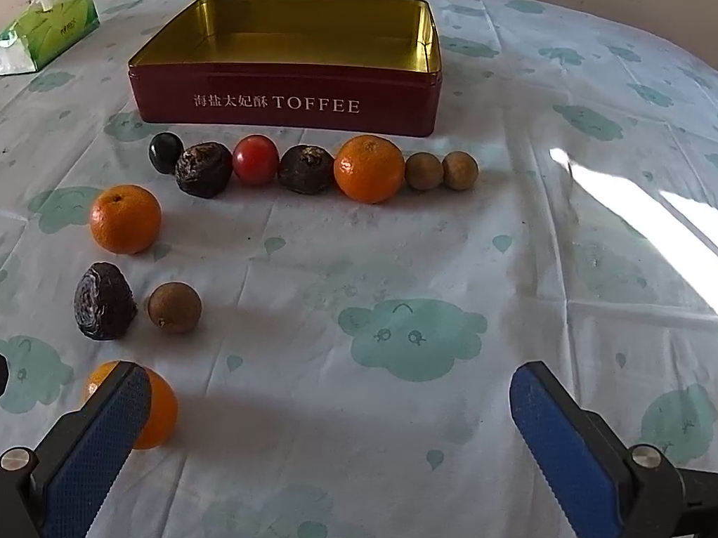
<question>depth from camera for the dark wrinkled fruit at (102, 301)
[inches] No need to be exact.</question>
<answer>around 7 inches</answer>
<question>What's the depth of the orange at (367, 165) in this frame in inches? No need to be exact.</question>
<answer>around 9 inches</answer>
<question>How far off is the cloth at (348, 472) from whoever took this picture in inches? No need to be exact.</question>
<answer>around 6 inches</answer>
